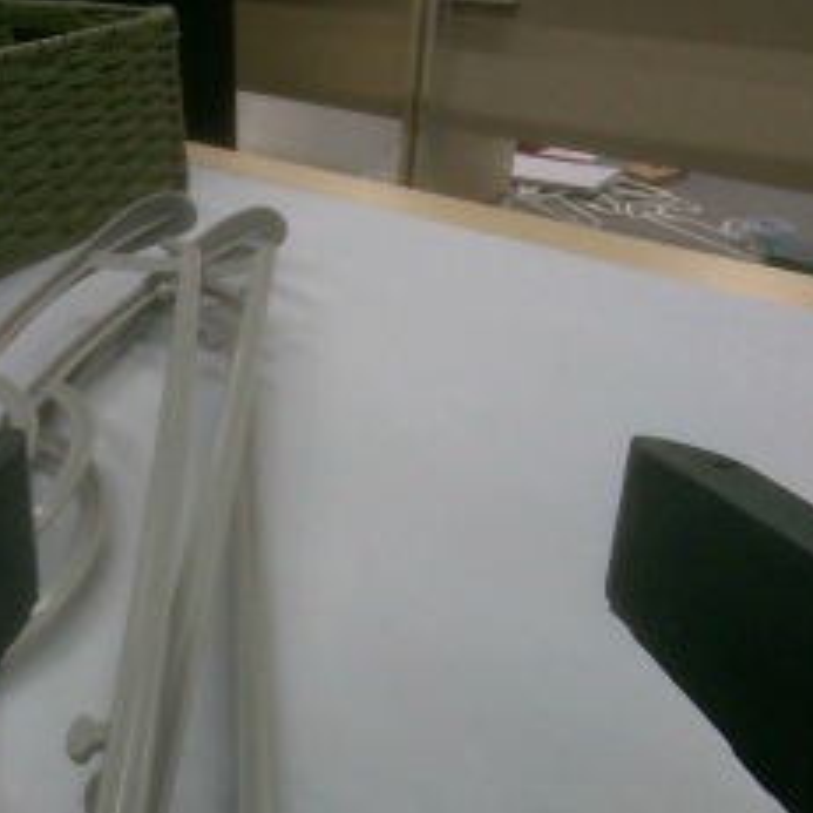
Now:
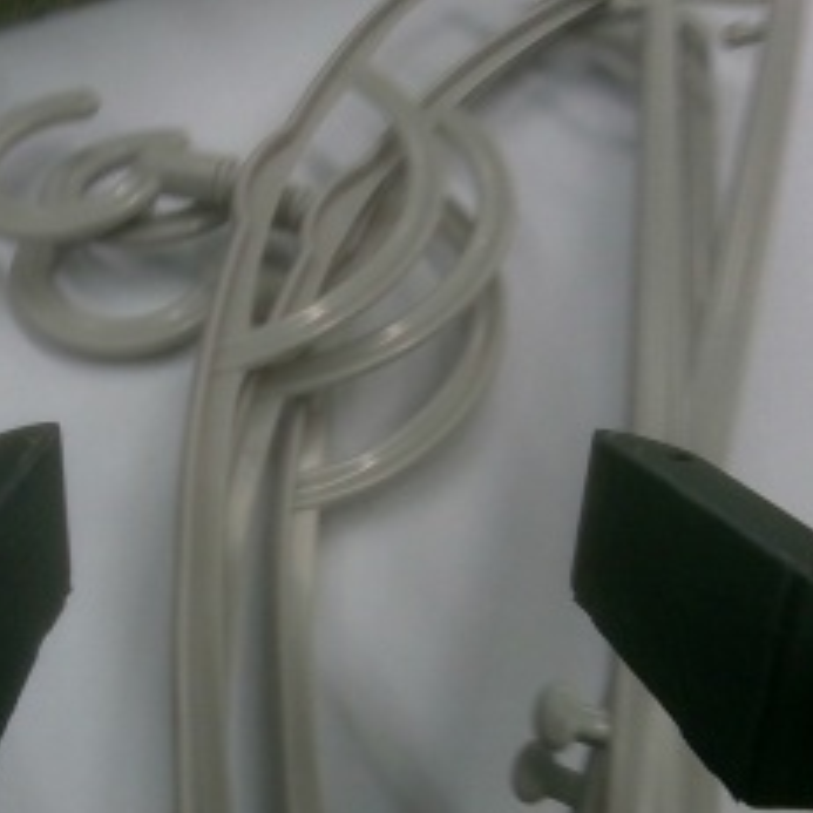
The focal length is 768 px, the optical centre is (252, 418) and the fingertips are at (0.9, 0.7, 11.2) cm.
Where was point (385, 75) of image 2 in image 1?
[2, 375]
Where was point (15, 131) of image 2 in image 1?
out of view
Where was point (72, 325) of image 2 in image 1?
out of view
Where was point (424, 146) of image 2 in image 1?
[28, 424]
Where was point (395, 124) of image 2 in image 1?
[8, 411]
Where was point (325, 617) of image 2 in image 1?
out of view
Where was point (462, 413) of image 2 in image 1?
[88, 565]
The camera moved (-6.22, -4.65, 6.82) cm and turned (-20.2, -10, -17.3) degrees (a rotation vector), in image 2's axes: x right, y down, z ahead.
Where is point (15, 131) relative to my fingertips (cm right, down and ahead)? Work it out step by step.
In image 1: out of view, so can't triangulate
Depth by eye: about 24.1 cm
Right of the camera = (x - centre x) * depth / focal length = (15 - 252) * 24.1 / 768 = -7.4 cm
Down from the camera = (y - centre y) * depth / focal length = (131 - 418) * 24.1 / 768 = -9.0 cm
Offset = (right, down, depth) - fingertips = (-7.4, -9.0, 24.1) - (0.9, 0.7, 11.2) = (-8.3, -9.7, 12.9) cm
Between the fingers? no
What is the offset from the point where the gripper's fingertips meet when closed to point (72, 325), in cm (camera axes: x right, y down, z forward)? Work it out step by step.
In image 1: out of view, so can't triangulate
Depth by eye: about 20.5 cm
Right of the camera = (x - centre x) * depth / focal length = (72 - 252) * 20.5 / 768 = -4.8 cm
Down from the camera = (y - centre y) * depth / focal length = (325 - 418) * 20.5 / 768 = -2.5 cm
Offset = (right, down, depth) - fingertips = (-4.8, -2.5, 20.5) - (0.9, 0.7, 11.2) = (-5.7, -3.2, 9.3) cm
Between the fingers? no
